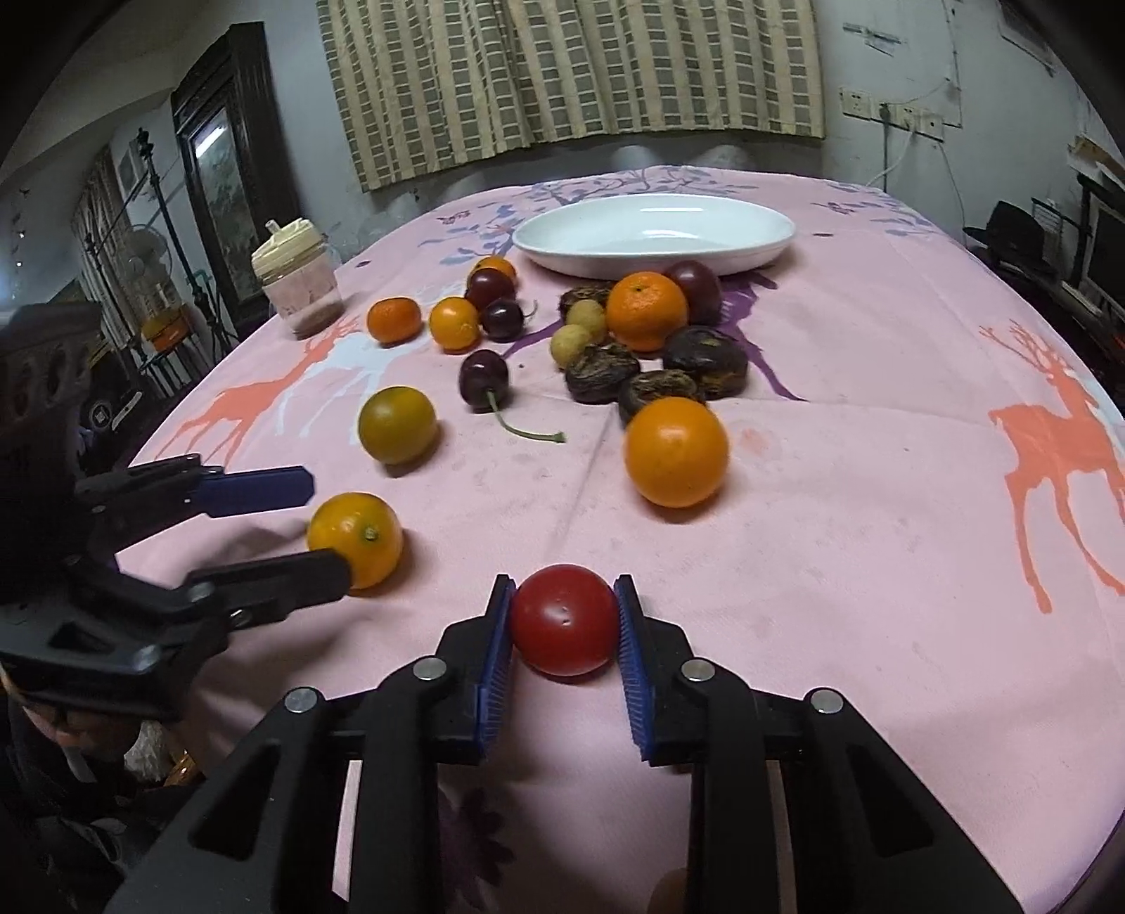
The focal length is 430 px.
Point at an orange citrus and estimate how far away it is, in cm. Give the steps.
Location: (677, 448)
Opposite edges: (676, 397), (676, 507)
Apparent size = 507 - 397 = 110 px
True size ≈ 3.7 cm
Distance = focal length * true size / apparent size = 430 * 3.7 / 110 = 14.5 cm
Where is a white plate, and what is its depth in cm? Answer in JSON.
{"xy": [611, 236], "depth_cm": 38.9}
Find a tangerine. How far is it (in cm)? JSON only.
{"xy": [392, 318], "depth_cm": 29.2}
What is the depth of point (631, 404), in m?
0.17
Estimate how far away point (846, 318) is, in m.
0.23
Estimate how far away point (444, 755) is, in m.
0.06
